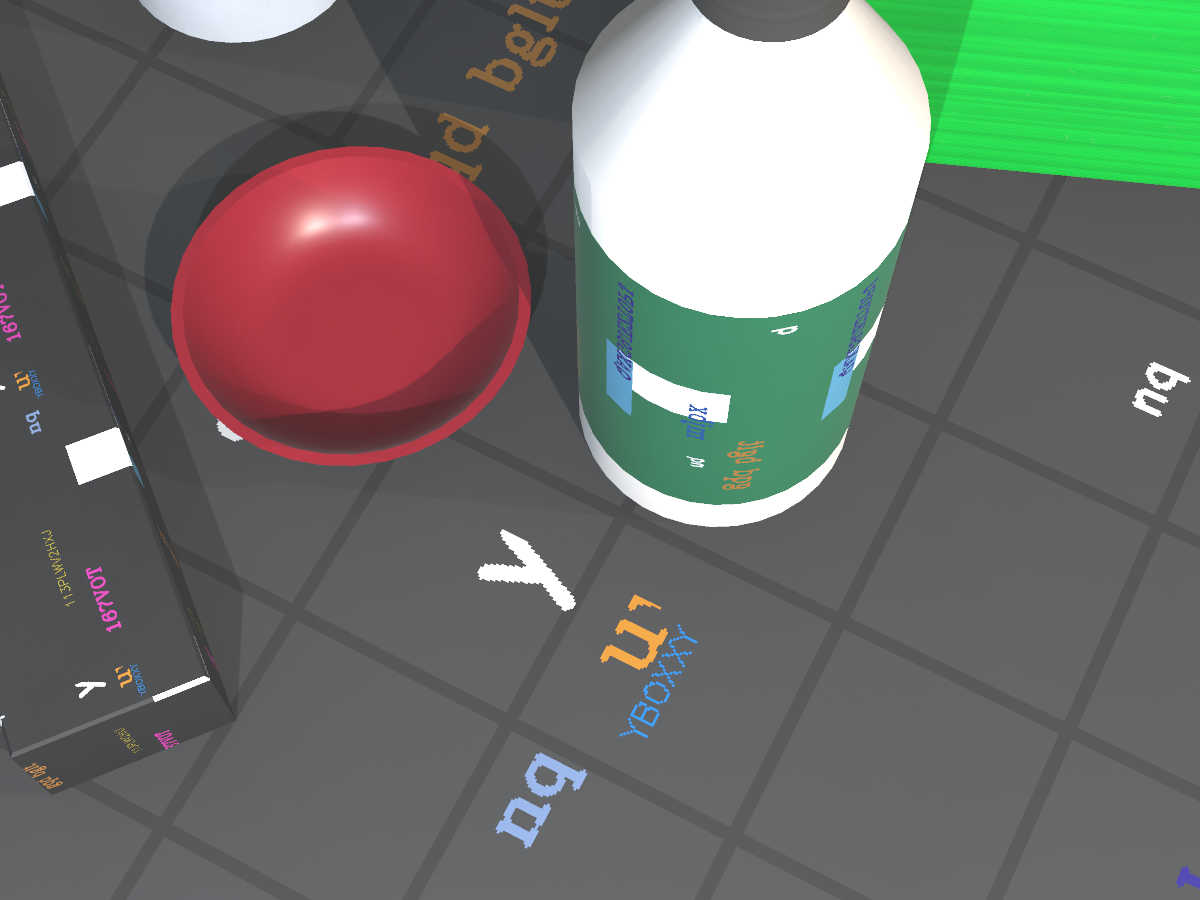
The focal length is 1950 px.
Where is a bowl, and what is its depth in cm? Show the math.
Location: (351, 306)
Edges: (171, 306), (530, 306)
Apparent size = 530 - 171 = 359 px
Physical size: about 8.9 cm
Distance from the camera = focal length * physical size / apparent size = 1950 * 8.9 / 359 = 48.3 cm
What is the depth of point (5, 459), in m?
0.453
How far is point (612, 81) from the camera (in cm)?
36.4
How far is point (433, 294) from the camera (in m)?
0.506
